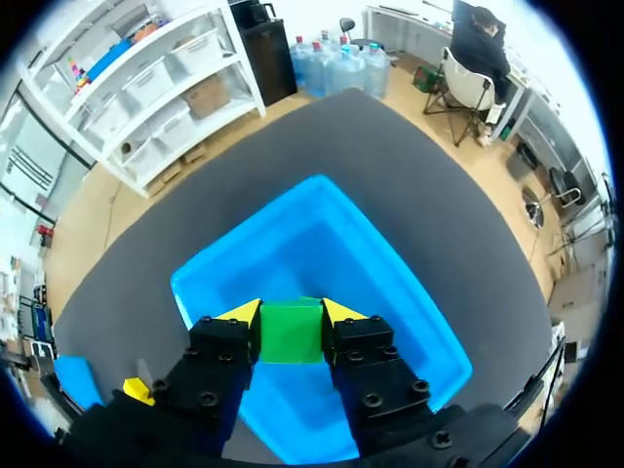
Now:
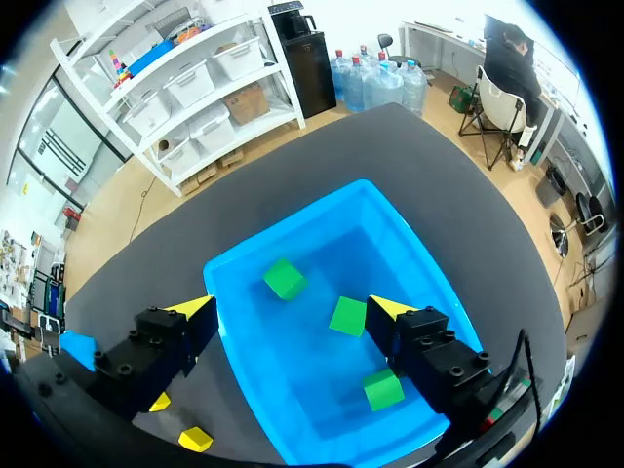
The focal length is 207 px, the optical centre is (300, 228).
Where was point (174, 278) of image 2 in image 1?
[148, 288]
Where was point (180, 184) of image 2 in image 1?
[146, 186]
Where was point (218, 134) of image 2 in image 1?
[180, 130]
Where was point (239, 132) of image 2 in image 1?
[200, 126]
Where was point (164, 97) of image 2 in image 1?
[123, 99]
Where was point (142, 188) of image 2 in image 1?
[110, 194]
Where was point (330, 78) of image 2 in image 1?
[290, 64]
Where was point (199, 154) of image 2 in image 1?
[162, 153]
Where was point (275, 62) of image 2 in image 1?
[233, 53]
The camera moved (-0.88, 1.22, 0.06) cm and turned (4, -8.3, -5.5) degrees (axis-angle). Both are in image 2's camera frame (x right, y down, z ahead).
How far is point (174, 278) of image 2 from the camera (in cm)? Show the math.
Same point in image 1: (148, 288)
Lens distortion: too large to triangulate
Depth by eye ≈ 26.1 cm
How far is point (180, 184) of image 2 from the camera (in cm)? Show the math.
Same point in image 1: (146, 186)
Lens distortion: too large to triangulate
Depth by eye ≈ 142.9 cm
